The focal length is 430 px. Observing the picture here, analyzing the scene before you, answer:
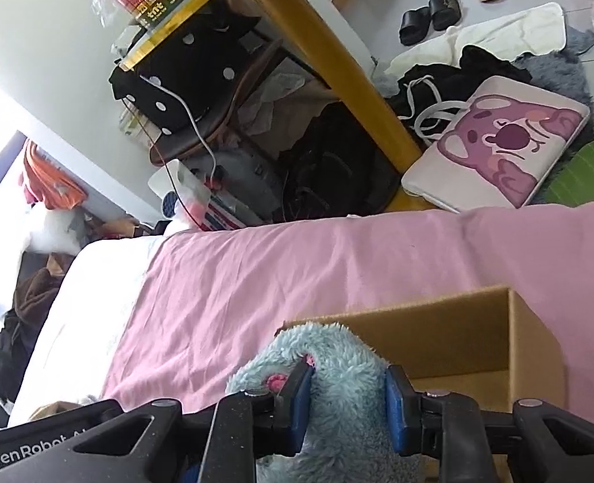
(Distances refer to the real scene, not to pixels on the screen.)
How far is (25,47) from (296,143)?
951 mm

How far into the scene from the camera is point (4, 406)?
175.4 cm

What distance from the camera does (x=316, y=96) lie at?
1.346 meters

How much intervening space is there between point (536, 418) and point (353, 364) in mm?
65

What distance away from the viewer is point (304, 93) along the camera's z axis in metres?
1.362

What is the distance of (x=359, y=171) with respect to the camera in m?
1.018

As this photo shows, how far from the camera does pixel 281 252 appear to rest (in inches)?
17.34

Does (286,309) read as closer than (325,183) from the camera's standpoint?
Yes

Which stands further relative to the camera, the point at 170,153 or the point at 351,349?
the point at 170,153

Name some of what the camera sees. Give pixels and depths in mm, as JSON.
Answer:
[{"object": "box", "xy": [480, 340], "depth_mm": 206}, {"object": "plush toy", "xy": [336, 409], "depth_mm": 124}, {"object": "yellow table leg", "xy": [331, 58], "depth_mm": 762}, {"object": "pink bear bag", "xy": [503, 144], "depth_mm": 779}]

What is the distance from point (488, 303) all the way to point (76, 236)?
2.287m

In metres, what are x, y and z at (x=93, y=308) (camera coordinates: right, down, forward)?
(-0.403, 0.123, 0.770)

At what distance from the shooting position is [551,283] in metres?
0.234

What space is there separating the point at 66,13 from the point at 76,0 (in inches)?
2.19

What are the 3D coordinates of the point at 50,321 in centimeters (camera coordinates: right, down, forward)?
(-65.1, 19.4, 97.7)

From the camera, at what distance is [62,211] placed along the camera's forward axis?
198.1cm

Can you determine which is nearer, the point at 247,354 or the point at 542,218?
the point at 542,218

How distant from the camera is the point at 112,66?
123.9cm
